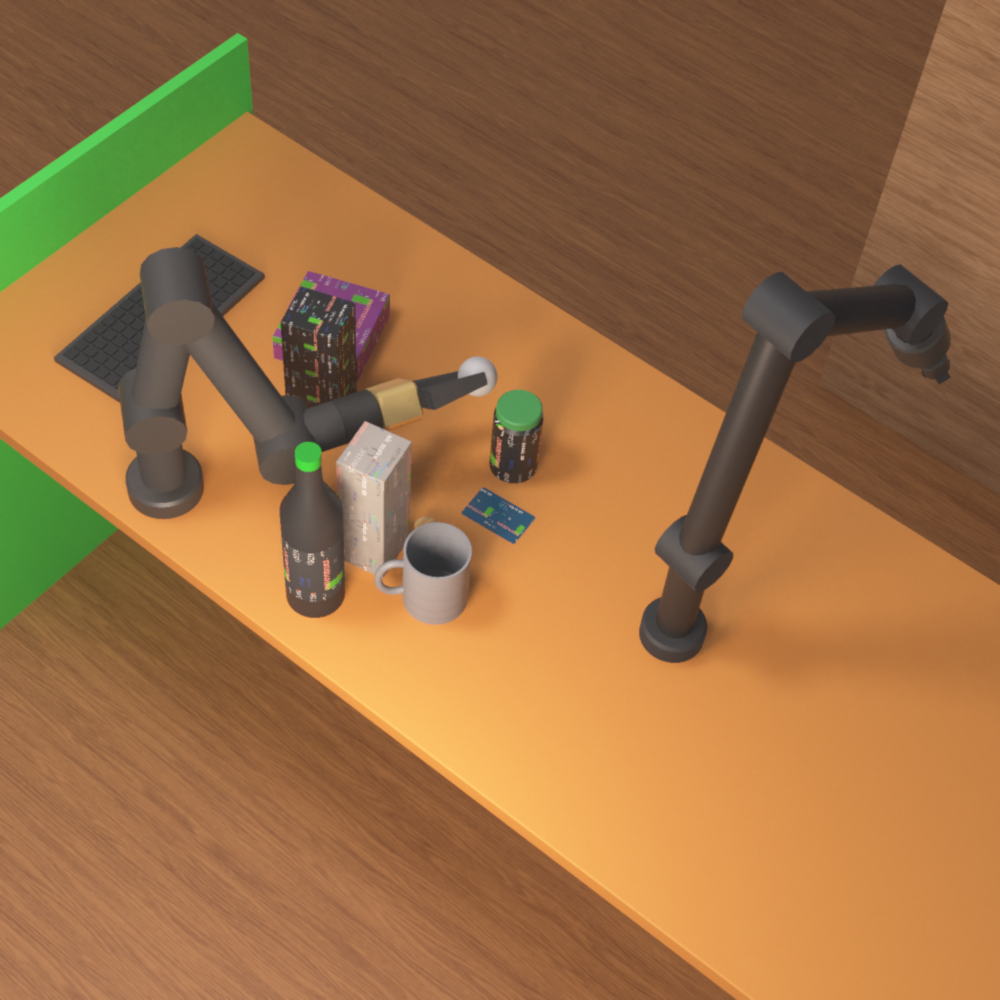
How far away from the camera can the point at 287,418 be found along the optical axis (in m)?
2.094

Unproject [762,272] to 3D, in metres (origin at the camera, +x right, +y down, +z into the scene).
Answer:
(0.548, -0.475, 3.565)

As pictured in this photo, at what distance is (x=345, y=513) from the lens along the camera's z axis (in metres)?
2.135

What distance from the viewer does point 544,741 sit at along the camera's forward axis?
2.092 m

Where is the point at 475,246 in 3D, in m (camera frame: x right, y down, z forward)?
(-0.051, -0.528, 3.559)

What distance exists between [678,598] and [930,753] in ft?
1.224

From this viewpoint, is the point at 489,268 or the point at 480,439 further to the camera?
the point at 489,268

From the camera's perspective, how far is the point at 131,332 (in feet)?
7.894

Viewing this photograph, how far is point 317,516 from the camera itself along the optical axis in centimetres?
201.0

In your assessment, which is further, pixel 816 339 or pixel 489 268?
pixel 489 268

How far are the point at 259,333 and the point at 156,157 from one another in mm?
357

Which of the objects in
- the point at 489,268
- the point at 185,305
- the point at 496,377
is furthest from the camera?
the point at 489,268

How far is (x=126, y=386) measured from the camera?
212.1 centimetres

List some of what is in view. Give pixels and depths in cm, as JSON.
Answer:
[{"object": "mug", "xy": [432, 559], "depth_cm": 220.3}, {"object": "jar", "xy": [516, 436], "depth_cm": 222.2}]

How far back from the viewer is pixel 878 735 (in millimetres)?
2124

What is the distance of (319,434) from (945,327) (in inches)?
30.19

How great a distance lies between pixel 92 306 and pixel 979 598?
51.13 inches

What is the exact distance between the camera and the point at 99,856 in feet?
8.979
